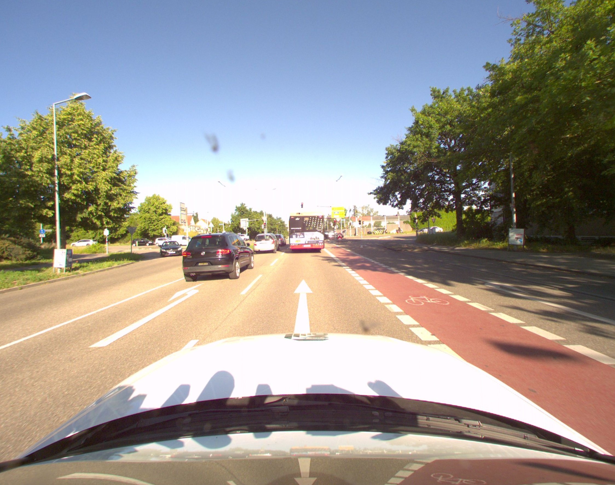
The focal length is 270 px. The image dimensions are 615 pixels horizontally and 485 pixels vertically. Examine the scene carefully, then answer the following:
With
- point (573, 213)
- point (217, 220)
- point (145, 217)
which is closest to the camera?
point (573, 213)

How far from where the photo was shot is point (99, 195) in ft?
45.7

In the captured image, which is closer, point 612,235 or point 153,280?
point 153,280

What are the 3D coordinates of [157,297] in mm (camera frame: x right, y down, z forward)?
(-3960, 1433, 6978)

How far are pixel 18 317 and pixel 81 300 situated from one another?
4.41 ft

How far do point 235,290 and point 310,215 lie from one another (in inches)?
481

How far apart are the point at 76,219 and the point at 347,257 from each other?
15617 millimetres

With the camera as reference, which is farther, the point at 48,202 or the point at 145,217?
the point at 145,217

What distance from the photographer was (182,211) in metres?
41.5

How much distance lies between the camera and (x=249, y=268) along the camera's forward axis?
11715 mm

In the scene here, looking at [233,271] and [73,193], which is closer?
[233,271]

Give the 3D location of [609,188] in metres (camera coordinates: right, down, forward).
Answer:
(14.91, -2.64, 13.35)

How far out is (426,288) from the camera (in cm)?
716

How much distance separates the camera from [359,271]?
34.0 feet

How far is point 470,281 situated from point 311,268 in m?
5.71

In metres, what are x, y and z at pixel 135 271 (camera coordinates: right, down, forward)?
(-9.10, 1.49, 13.91)

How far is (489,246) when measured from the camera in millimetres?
16508

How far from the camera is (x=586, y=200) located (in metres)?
14.2

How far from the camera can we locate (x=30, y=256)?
18959mm

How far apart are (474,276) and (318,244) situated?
11.3 m

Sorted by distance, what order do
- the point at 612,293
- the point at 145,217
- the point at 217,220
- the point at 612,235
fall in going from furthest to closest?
the point at 217,220 → the point at 145,217 → the point at 612,235 → the point at 612,293

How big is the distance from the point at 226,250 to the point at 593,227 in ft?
82.0

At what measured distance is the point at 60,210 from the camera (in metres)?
15.6
